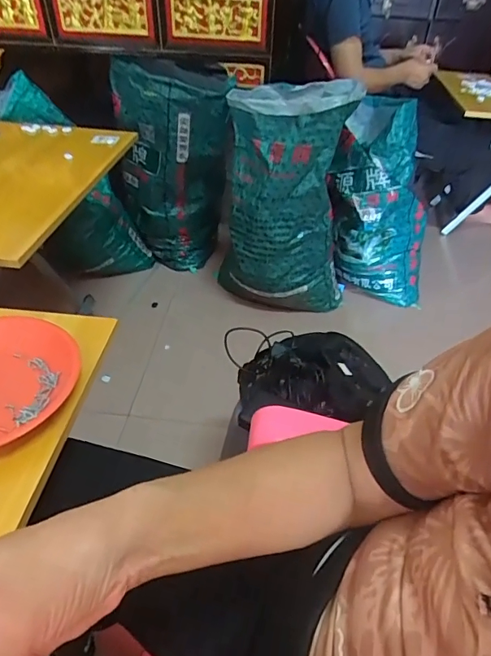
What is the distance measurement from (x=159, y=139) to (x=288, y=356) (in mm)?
745

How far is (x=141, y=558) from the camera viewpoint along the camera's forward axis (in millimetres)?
245

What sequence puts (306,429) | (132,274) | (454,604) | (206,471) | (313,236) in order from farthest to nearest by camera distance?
(132,274) > (313,236) > (306,429) > (206,471) > (454,604)

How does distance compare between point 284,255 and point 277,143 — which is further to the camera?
point 284,255

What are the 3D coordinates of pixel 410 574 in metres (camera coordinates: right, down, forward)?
(0.105, 0.156, 0.288)

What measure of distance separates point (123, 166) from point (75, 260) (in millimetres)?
311

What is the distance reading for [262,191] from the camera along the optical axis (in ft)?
3.563

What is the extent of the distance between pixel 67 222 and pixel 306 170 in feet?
2.267

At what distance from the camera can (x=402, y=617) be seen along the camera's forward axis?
275mm

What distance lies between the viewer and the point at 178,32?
1.060 m

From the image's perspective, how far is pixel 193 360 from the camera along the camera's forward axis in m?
1.294

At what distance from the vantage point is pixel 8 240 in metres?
1.282

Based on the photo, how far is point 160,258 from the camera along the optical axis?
4.859ft

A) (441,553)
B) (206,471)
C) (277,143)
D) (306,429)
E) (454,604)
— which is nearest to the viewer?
(454,604)

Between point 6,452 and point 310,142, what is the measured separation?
857 mm

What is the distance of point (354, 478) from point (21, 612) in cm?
23.8

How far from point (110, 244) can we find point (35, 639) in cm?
128.9

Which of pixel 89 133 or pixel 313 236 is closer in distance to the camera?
pixel 89 133

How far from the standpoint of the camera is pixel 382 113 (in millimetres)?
1177

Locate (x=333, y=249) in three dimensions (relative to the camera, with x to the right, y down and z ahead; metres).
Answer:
(0.261, -0.232, 1.345)

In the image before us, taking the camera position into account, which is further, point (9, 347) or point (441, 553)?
point (9, 347)

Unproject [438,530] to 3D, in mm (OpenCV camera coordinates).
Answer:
(121, 127, 286)

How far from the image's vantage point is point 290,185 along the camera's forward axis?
3.495 feet
